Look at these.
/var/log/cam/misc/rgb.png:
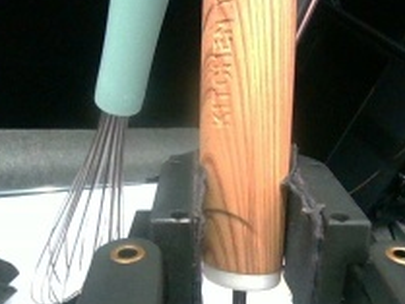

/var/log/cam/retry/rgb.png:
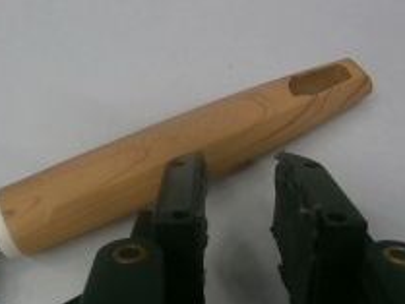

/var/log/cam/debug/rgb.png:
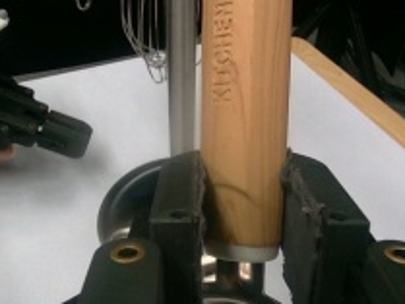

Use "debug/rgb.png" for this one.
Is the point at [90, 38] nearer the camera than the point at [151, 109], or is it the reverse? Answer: The point at [151, 109]
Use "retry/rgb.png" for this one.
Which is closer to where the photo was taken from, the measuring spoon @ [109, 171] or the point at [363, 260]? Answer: The point at [363, 260]
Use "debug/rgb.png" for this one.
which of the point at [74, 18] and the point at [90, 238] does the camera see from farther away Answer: The point at [74, 18]
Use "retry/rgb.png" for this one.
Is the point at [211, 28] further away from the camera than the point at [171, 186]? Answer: Yep
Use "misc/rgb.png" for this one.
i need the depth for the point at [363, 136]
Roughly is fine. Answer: 5 feet
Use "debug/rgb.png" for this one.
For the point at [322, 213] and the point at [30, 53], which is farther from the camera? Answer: The point at [30, 53]
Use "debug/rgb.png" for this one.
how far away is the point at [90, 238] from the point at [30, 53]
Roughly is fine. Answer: 4 feet
